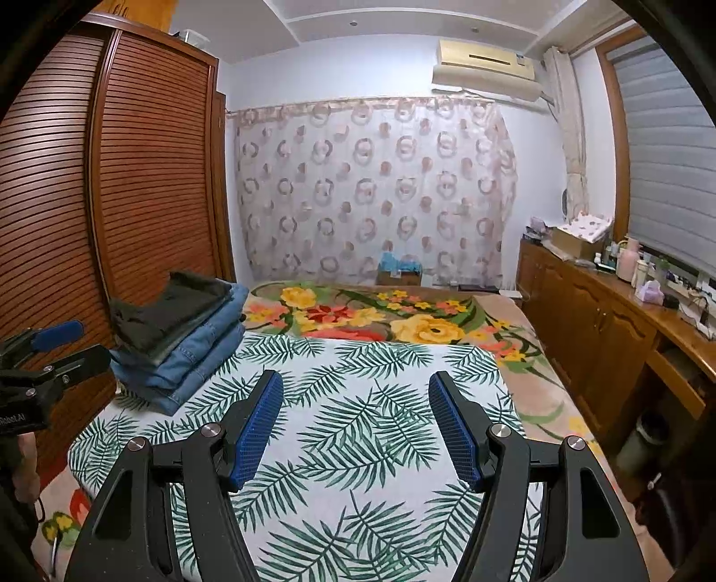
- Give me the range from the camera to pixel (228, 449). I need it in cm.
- approx. 6.9 cm
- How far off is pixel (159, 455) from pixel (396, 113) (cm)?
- approx. 211.9 cm
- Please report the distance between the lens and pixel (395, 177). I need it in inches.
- approx. 71.7 in
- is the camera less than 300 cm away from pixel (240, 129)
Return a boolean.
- true
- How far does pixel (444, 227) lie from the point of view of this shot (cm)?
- approx. 189.7 cm
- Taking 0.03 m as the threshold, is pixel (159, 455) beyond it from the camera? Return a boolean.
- true
